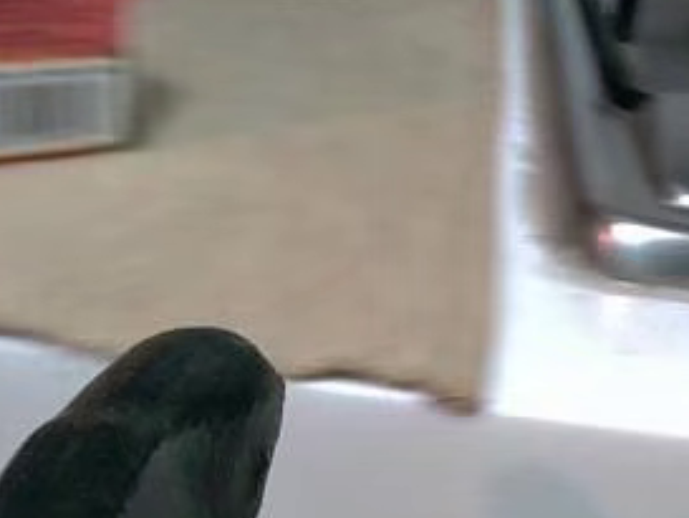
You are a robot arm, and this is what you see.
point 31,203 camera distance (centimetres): 19.9
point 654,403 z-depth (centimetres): 16.3
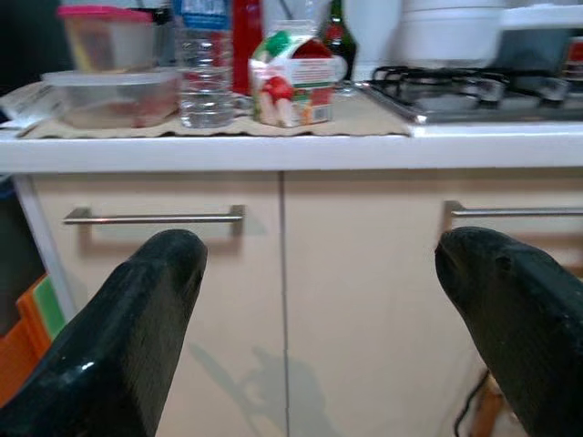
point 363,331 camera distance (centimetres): 51.6
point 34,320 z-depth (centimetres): 47.2
